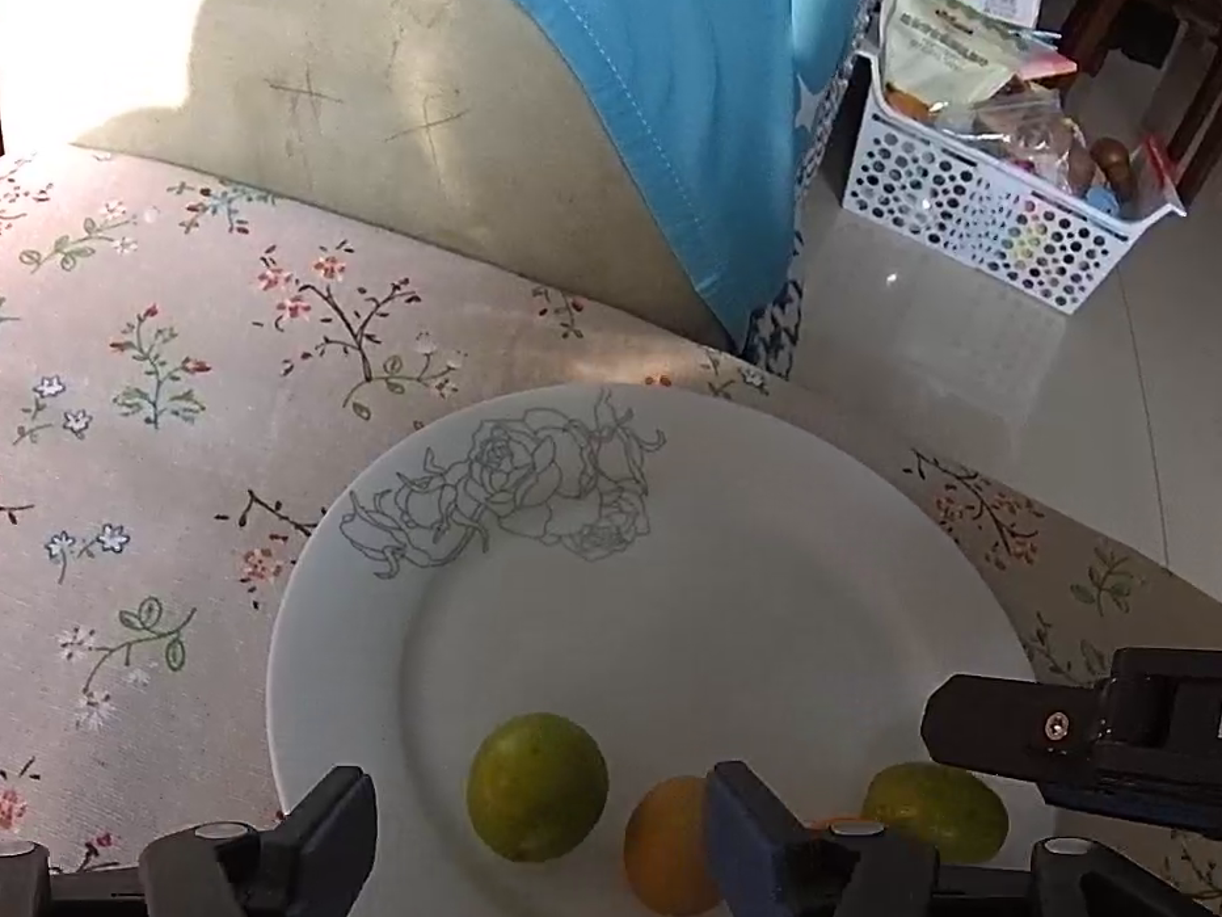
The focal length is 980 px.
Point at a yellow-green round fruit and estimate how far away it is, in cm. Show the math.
Location: (538, 772)
Opposite edges: (537, 714), (537, 862)
Apparent span = 862 - 714 = 148 px
Physical span ≈ 3.2 cm
Distance = focal length · physical span / apparent span = 980 · 3.2 / 148 = 21.2 cm
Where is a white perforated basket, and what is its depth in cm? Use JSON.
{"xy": [917, 180], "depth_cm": 106.7}
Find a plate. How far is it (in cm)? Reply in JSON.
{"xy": [669, 571], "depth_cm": 27.0}
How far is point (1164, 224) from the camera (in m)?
1.492
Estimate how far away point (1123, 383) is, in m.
1.057
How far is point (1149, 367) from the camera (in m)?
1.117
